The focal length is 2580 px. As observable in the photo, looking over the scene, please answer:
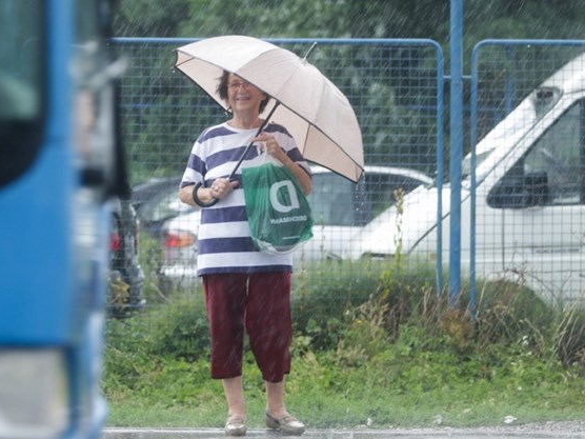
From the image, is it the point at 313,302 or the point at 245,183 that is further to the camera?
the point at 313,302

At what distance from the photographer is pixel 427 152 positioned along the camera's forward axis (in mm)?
17824

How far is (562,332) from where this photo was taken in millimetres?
16879

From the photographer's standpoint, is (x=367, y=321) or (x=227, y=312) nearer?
(x=227, y=312)

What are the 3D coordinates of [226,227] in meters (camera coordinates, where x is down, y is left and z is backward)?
(0.04, 0.33, -13.12)

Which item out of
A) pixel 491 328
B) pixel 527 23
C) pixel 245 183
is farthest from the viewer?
pixel 527 23

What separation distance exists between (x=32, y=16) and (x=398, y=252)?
11.6 metres

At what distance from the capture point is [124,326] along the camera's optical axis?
17.5 metres

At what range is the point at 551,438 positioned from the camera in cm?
1377

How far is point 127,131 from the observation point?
58.2 feet

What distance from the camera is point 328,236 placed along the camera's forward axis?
17910mm

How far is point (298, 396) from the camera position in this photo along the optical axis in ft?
51.4

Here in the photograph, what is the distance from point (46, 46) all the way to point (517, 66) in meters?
12.1

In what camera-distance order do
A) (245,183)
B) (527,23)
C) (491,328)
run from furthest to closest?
(527,23) → (491,328) → (245,183)

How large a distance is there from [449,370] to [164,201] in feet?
14.9

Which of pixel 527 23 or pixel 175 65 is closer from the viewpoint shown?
pixel 175 65

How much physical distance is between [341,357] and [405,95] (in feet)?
6.60

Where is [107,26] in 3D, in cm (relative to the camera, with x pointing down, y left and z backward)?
(-62, 59, -829)

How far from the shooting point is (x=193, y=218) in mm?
21336

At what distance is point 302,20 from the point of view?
31645 millimetres

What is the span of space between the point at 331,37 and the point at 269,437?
18102mm

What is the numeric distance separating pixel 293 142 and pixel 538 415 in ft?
8.45

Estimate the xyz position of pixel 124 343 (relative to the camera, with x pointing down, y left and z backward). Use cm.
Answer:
(83, 113, -1730)
